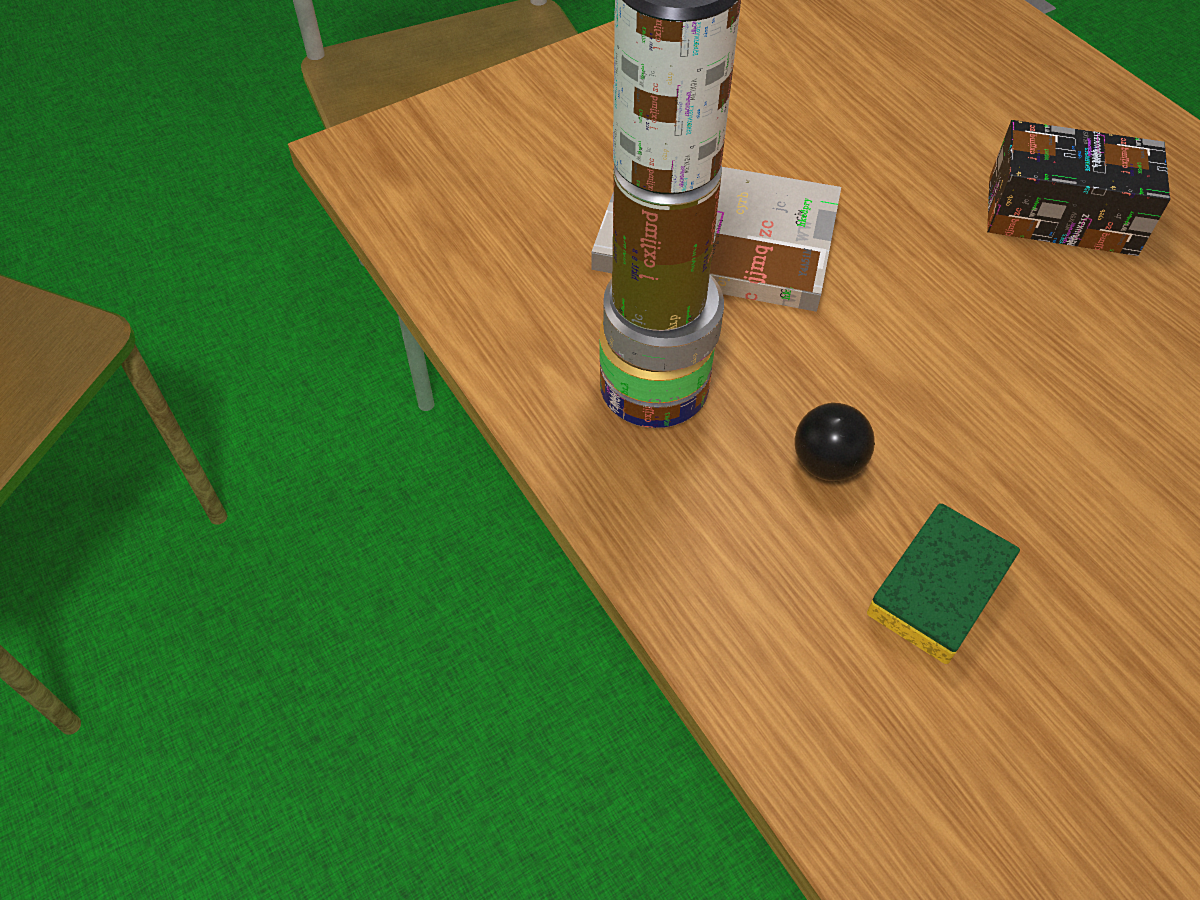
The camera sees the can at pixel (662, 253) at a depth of 67.6 centimetres.
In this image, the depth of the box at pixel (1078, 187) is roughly 88.6 centimetres.
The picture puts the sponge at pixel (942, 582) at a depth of 72.0 centimetres.
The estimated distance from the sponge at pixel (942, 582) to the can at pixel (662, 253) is 28.7 centimetres.
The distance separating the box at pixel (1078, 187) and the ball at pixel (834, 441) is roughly 33.6 centimetres.
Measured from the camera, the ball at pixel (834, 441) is 75.5 centimetres away.
